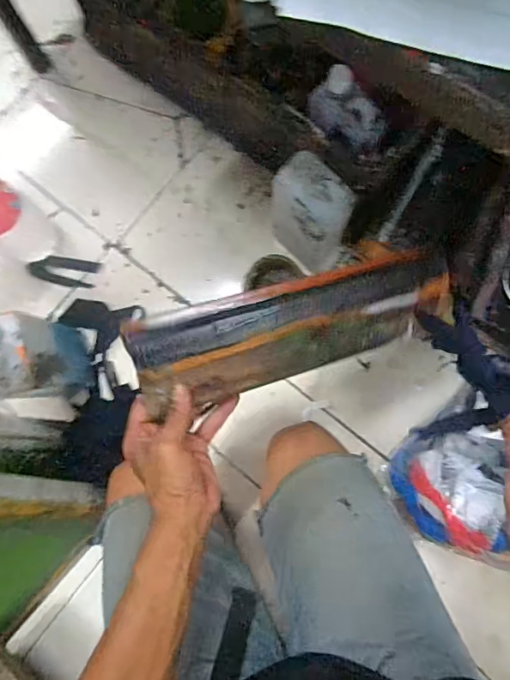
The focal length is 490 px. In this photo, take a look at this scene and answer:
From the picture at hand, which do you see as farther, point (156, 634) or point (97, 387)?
point (97, 387)

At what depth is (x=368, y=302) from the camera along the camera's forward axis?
0.494 m

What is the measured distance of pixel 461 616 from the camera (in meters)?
0.710

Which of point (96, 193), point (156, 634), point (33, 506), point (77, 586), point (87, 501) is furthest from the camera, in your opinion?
point (96, 193)

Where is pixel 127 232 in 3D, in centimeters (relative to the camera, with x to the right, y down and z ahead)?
(-20.3, -17.2, 80.1)

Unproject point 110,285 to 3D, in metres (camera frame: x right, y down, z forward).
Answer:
(-0.227, -0.086, 0.790)

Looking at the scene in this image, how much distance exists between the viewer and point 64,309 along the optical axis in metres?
0.783

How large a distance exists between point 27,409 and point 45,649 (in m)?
0.335

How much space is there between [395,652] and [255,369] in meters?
0.299

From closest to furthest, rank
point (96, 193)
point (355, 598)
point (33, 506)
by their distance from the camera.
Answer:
1. point (355, 598)
2. point (33, 506)
3. point (96, 193)

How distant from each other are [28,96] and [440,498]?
881 mm

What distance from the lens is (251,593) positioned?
56.1cm

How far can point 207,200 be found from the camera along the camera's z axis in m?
0.805

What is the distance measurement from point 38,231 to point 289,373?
21.02 inches

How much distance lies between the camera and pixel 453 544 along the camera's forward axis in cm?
58.1

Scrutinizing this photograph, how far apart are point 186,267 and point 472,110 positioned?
53.4 centimetres

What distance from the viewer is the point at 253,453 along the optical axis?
0.759 m

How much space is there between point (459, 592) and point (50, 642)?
0.587 meters

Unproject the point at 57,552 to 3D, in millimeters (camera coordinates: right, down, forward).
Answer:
(-275, 298, 712)

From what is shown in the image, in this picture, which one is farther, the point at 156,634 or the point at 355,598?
the point at 355,598

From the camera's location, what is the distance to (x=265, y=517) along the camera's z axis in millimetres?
630

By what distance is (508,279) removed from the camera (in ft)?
2.211
